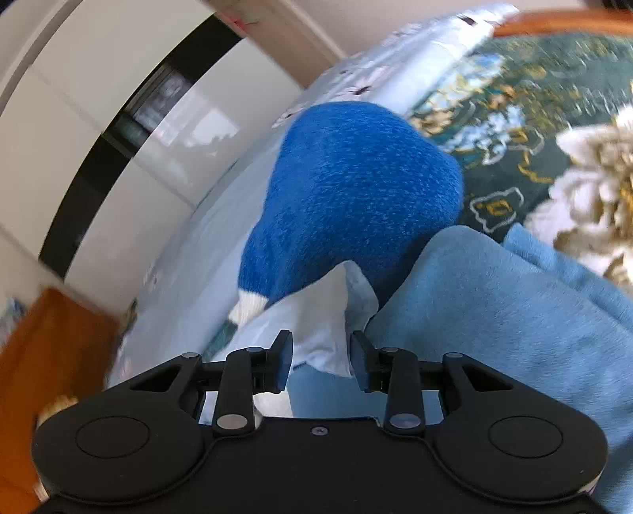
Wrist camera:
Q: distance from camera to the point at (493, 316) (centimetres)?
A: Its depth is about 11.6 centimetres.
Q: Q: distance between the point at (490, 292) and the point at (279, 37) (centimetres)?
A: Around 367.0 centimetres, point to point.
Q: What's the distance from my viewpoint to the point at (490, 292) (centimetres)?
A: Its depth is about 12.2 centimetres.
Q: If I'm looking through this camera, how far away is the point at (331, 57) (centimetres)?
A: 284.4 centimetres.
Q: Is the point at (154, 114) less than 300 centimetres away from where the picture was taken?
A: Yes.
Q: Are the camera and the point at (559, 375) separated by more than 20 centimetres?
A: No.
